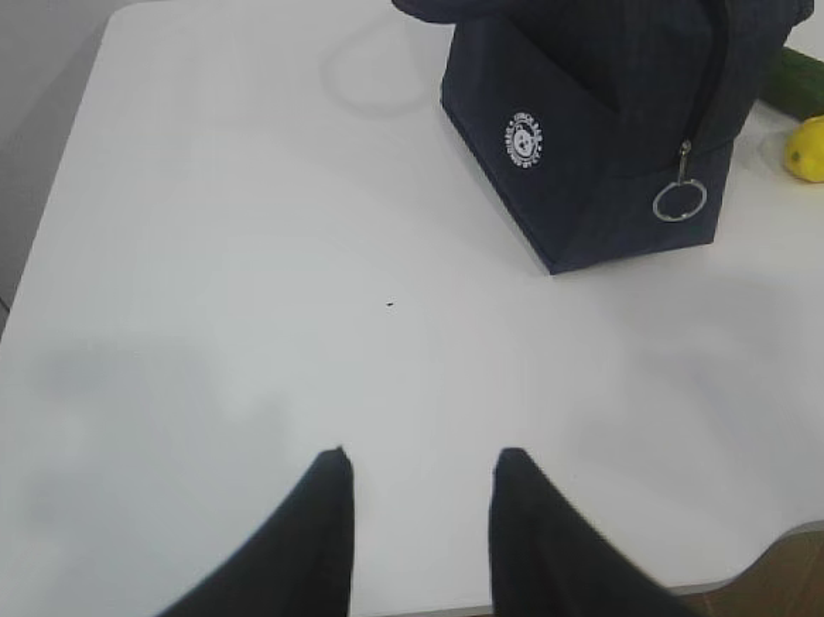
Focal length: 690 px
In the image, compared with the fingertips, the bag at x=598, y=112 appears higher.
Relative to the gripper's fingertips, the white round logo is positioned 7cm to the right, 2cm up and 36cm forward.
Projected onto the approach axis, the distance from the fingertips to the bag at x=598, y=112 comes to 29cm.
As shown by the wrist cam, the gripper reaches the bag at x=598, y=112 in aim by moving up.
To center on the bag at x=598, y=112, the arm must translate right.
